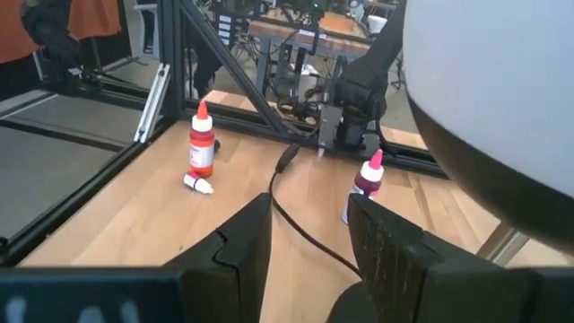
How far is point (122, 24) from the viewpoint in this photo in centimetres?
265.9

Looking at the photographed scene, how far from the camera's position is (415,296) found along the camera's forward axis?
62 millimetres

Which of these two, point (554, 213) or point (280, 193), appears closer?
point (554, 213)

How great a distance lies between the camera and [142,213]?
0.371 metres

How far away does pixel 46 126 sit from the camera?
70.90 inches

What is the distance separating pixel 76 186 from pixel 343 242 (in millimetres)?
363

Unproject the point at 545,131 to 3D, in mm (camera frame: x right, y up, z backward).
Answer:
(76, 9, -85)

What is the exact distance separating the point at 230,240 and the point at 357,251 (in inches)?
1.87

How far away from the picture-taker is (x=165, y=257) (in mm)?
323

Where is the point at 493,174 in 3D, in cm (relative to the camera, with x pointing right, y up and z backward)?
(7.3, -0.5, -10.3)

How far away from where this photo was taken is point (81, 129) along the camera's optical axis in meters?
1.844

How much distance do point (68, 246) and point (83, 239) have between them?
15mm

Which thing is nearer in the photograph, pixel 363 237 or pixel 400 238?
pixel 400 238

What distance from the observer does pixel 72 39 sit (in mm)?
567

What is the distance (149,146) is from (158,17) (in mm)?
217

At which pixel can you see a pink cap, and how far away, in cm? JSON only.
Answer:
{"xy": [375, 161], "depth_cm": 36.8}

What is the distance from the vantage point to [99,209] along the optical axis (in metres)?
0.364

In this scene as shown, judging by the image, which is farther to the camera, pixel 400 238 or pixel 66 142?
pixel 66 142
